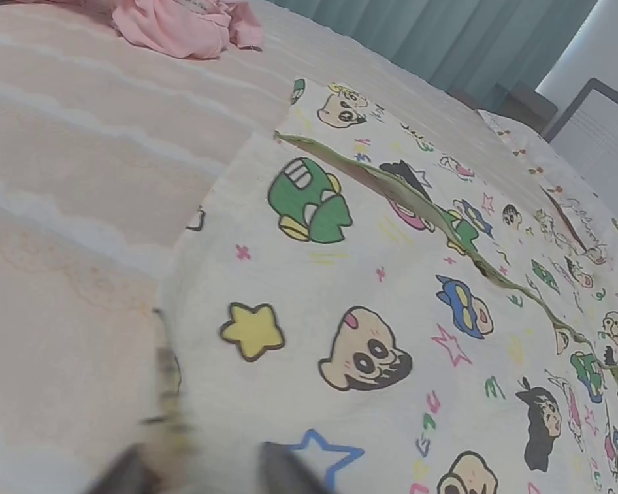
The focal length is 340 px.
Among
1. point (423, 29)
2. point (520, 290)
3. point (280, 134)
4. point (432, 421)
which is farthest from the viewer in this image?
point (423, 29)

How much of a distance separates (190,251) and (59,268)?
4.9cm

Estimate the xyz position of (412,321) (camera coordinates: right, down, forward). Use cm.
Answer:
(4.9, 3.4, 15.9)

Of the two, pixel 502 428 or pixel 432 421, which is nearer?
pixel 432 421

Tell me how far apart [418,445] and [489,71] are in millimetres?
1894

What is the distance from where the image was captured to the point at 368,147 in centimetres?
27.8

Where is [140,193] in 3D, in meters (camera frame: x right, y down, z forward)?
(-0.072, -0.025, 0.134)

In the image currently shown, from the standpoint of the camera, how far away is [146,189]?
138 millimetres

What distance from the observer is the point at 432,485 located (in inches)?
4.10

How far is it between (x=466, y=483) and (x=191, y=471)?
0.107 m

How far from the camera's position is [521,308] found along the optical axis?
0.828 ft

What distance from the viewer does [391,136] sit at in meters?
0.344

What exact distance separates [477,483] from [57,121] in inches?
10.14

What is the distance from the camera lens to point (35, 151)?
0.120 metres

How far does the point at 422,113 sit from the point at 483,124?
594 millimetres

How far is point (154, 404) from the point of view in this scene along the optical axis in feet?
0.257

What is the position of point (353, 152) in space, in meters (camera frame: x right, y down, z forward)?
(0.035, -0.070, 0.256)

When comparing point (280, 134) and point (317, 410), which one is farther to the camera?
point (280, 134)

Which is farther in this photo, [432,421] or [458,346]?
[458,346]

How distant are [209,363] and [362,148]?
0.221 meters

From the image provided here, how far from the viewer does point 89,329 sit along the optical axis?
8.4 centimetres

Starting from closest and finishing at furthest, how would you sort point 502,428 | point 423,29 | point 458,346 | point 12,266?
point 12,266 < point 502,428 < point 458,346 < point 423,29

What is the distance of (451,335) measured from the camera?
0.560 ft
